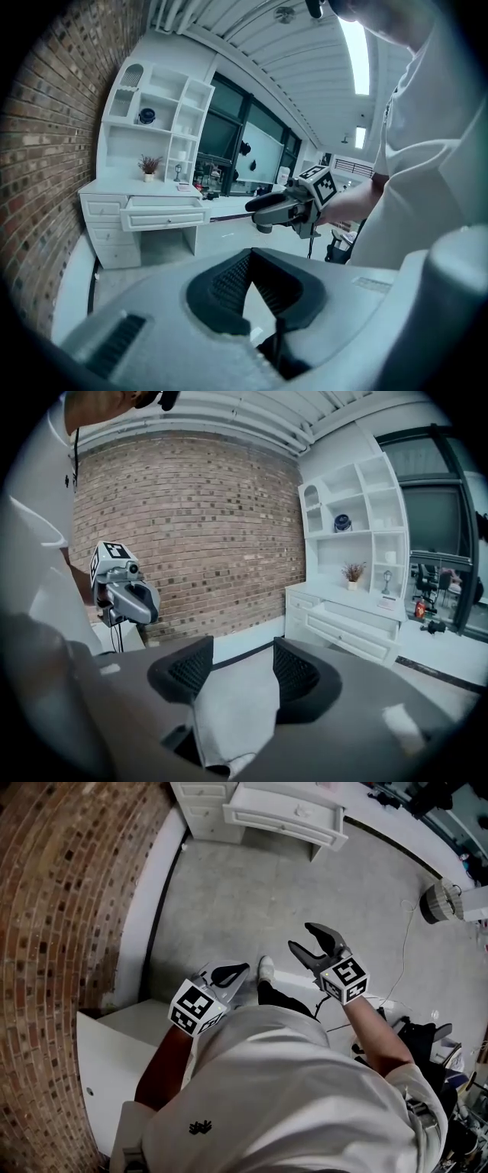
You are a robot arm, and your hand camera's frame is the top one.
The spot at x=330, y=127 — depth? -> ~101.7 in.
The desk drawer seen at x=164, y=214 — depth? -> ~25.2 in.
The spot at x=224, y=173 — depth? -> ~93.0 in.
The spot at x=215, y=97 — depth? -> ~64.9 in.
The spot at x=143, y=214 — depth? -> ~21.5 in.
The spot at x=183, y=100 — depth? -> ~41.1 in.
